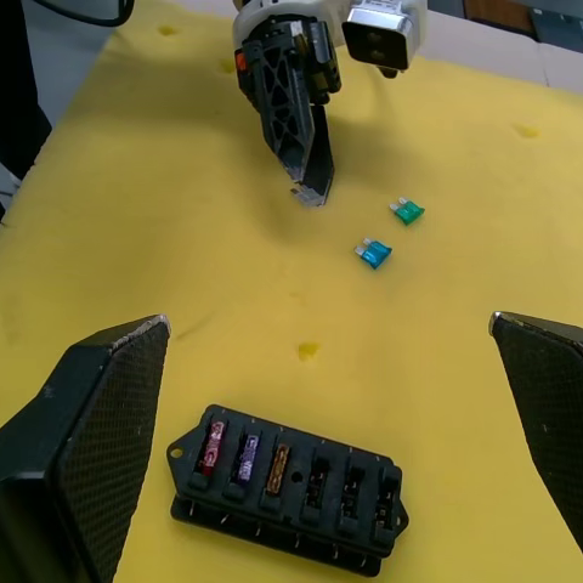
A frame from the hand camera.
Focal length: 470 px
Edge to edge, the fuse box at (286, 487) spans 4.7cm.
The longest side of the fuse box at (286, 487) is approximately 10.9cm.
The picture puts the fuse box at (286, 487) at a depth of 18.9cm.
